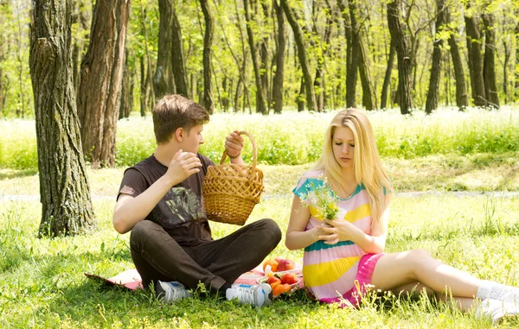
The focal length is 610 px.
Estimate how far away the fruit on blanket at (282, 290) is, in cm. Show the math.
Edge pixels: (272, 294), (291, 285)
True size ≈ 14.6 cm
Apparent size = √((291 − 272)² + (294 − 285)²) = 21 px
Distance from the camera = focal length × true size / apparent size = 610 × 14.6 / 21 = 424.1 cm
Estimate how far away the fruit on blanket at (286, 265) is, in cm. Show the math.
Edge pixels: (276, 265), (295, 265)
True size ≈ 14.9 cm
Apparent size = 295 − 276 = 19 px
Distance from the camera = focal length × true size / apparent size = 610 × 14.9 / 19 = 478.4 cm
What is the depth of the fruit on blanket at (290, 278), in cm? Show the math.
Edge pixels: (280, 278), (297, 280)
True size ≈ 12.9 cm
Apparent size = √((297 − 280)² + (280 − 278)²) = 17 px
Distance from the camera = focal length × true size / apparent size = 610 × 12.9 / 17 = 462.9 cm
